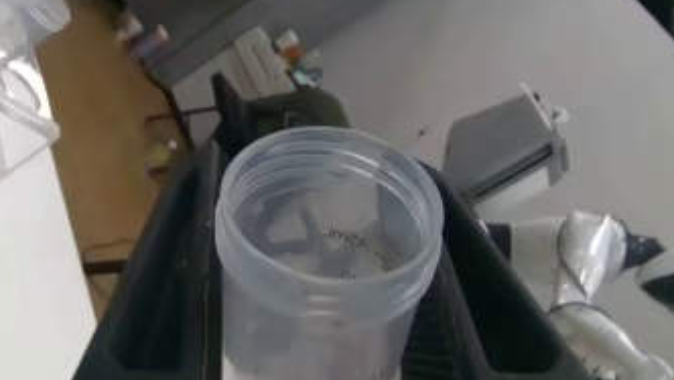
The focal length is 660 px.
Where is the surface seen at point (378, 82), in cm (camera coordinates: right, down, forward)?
(20.9, -57.1, 358.4)

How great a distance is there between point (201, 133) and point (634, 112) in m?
2.010

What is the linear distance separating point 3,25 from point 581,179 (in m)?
3.101

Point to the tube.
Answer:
(325,318)

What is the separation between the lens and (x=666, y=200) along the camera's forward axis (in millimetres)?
3015

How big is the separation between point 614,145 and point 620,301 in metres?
0.701

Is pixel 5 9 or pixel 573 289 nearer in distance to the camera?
pixel 5 9

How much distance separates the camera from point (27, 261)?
15.18 inches

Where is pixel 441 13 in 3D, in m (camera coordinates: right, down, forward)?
(0.536, -0.927, 3.580)

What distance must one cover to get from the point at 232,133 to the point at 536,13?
5.602 feet

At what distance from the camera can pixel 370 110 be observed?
11.677 ft

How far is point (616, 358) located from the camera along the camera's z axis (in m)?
1.383

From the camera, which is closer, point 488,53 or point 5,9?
point 5,9

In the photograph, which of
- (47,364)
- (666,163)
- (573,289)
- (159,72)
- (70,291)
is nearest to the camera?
(47,364)

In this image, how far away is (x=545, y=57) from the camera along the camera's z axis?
334.6 centimetres

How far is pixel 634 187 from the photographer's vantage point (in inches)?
120.57

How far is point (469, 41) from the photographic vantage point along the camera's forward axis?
11.437 ft

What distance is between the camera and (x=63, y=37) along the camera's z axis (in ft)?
8.392
